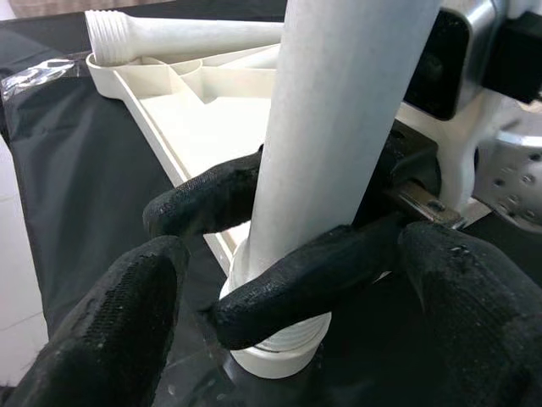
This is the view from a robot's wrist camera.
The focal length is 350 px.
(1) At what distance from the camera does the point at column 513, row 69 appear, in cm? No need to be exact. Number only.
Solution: 10
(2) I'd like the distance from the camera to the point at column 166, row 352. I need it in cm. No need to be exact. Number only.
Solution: 8
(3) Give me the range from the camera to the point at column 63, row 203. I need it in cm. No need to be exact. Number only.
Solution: 27
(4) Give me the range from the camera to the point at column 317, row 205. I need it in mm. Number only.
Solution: 108
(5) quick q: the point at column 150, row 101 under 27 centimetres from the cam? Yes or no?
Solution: No
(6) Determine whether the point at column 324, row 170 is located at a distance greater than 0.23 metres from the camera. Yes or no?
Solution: No
